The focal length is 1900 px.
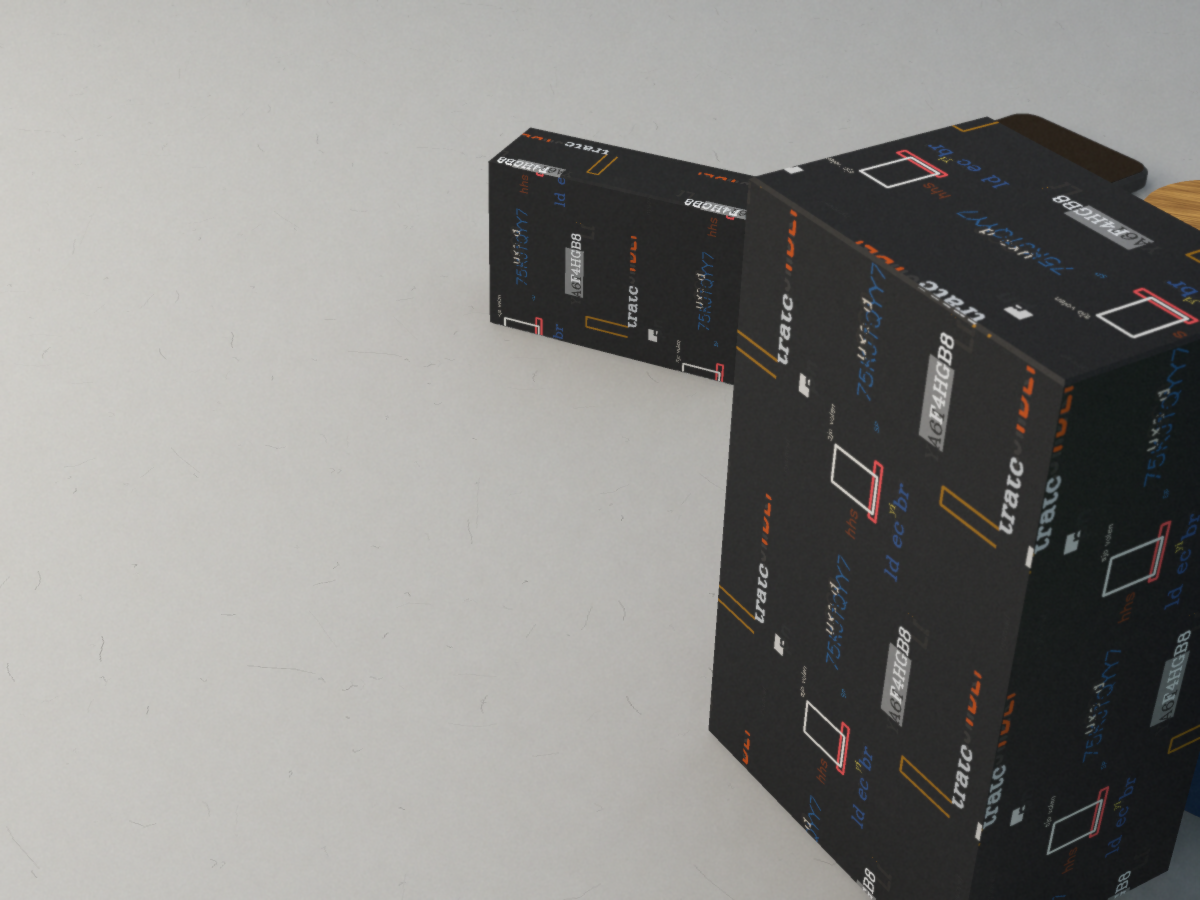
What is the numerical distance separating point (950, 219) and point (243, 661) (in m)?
0.232

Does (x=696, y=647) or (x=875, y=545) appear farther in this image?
(x=696, y=647)

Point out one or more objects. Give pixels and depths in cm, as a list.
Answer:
- box [965, 518]: 37.3 cm

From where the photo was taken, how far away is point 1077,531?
363 mm

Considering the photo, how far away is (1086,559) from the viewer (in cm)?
36.9

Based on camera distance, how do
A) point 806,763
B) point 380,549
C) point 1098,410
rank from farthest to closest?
1. point 380,549
2. point 806,763
3. point 1098,410

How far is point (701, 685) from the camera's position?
508 millimetres

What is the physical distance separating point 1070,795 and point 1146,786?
2.7 centimetres

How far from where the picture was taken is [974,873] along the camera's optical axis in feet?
1.330

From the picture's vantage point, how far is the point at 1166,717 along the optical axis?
41.7 centimetres

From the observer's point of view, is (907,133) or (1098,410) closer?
(1098,410)

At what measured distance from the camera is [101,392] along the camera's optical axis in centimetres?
62.2

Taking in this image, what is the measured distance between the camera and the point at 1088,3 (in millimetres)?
943

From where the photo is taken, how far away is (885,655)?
411mm

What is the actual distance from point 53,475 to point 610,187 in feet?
0.646

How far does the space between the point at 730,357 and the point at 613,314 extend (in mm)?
43

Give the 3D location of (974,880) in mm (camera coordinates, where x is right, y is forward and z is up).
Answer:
(80, 407, -92)

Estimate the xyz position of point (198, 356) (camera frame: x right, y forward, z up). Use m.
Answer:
(-0.135, 0.642, 0.032)
